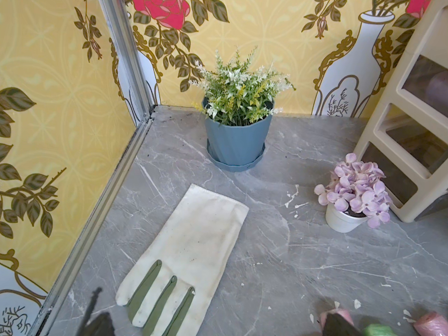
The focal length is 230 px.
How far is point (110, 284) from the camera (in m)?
0.38
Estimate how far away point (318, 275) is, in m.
0.37
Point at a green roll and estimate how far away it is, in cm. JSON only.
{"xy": [378, 334], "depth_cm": 29.3}
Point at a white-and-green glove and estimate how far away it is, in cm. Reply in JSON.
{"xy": [167, 288], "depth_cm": 36.1}
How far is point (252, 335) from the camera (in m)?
0.33
